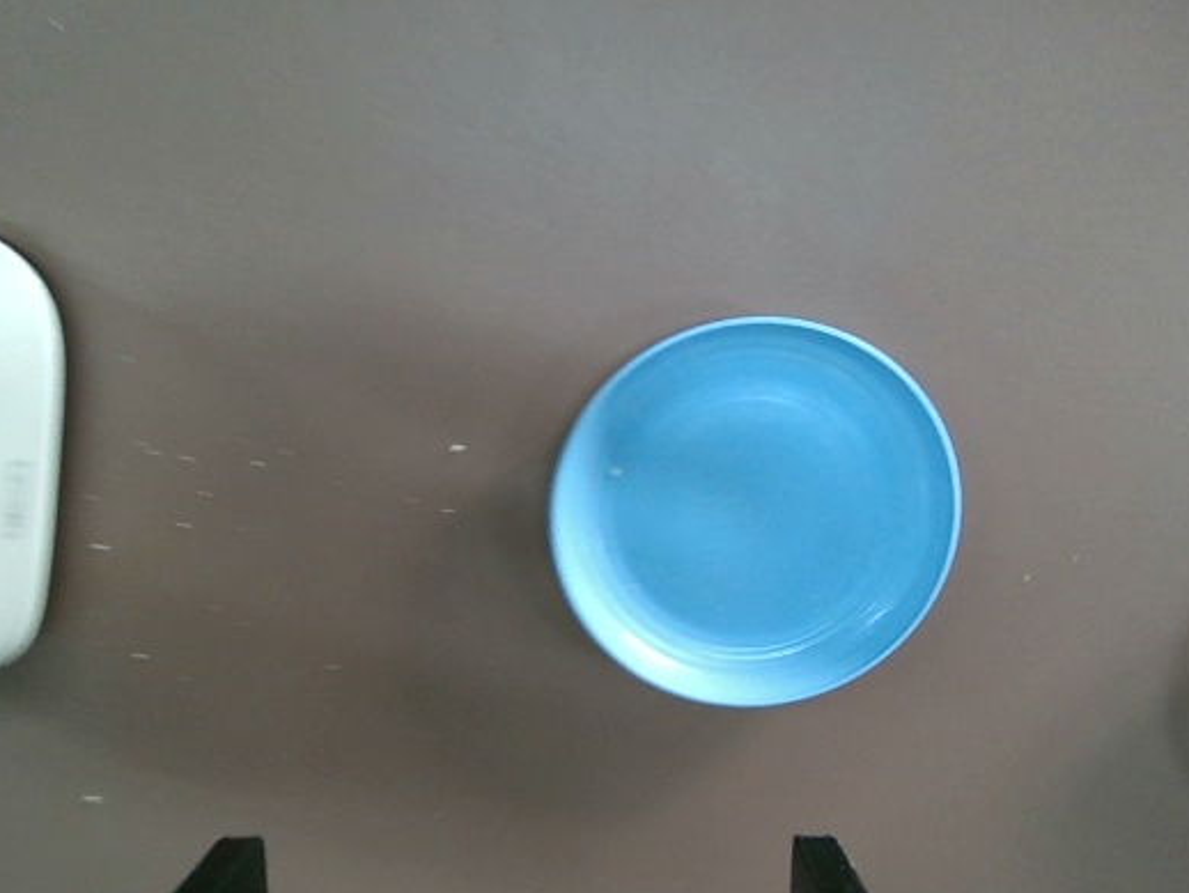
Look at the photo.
Side to side, the width of the blue plate is about twenty centimetres.
The distance between the camera and the blue plate comes out to forty-five centimetres.
